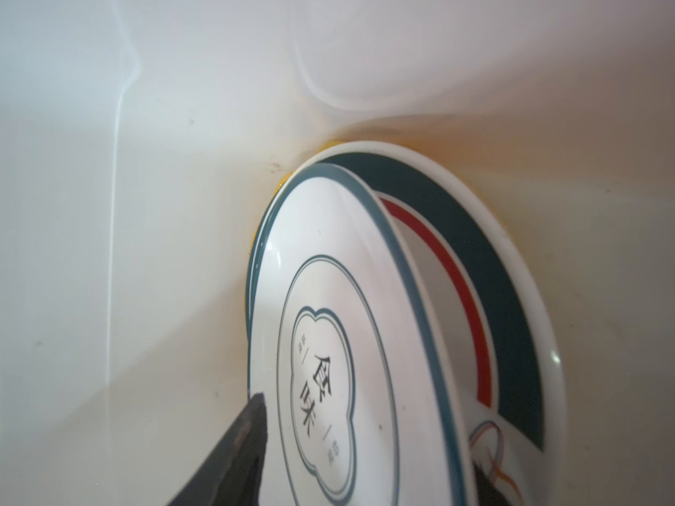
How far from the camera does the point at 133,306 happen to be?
18.5 centimetres

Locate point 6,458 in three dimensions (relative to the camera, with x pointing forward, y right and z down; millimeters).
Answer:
(157, -181, 105)

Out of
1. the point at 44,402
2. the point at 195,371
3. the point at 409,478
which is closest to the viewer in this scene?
the point at 409,478

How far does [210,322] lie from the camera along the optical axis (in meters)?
0.216

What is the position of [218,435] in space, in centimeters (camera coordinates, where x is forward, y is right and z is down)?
(20.1, -8.4, 12.0)

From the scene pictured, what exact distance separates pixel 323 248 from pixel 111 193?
0.137m

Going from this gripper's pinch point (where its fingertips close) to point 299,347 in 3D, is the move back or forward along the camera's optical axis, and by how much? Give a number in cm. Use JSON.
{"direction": "forward", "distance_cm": 3.9}

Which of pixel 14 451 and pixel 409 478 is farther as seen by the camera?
pixel 14 451

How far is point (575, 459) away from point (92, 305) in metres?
0.254

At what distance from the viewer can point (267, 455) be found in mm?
161

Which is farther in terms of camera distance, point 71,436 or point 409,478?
point 71,436

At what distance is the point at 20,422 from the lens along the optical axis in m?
0.161

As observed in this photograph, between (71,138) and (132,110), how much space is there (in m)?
0.033

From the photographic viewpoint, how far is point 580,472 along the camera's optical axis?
0.374ft

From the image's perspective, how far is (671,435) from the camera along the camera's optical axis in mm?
97

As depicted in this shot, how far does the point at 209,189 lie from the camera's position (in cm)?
19.1

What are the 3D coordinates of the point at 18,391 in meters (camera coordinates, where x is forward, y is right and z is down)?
(0.159, -0.178, 0.073)

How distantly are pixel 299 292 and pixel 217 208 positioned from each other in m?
0.100

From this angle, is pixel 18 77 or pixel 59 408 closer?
pixel 18 77

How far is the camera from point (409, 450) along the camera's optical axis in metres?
0.074

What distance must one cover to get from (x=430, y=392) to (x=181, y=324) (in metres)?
0.194

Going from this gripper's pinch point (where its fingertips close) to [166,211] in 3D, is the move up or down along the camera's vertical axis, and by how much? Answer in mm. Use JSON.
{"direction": "up", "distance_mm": 74}

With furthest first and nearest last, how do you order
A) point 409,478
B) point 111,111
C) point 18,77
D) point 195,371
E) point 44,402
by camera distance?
point 195,371, point 44,402, point 111,111, point 18,77, point 409,478

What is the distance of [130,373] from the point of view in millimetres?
190

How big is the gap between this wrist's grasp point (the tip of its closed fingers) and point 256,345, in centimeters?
10.6

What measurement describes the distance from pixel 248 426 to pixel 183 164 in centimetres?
15.4

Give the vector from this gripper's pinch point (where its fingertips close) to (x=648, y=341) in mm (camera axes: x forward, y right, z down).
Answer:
(5, 110, -19)
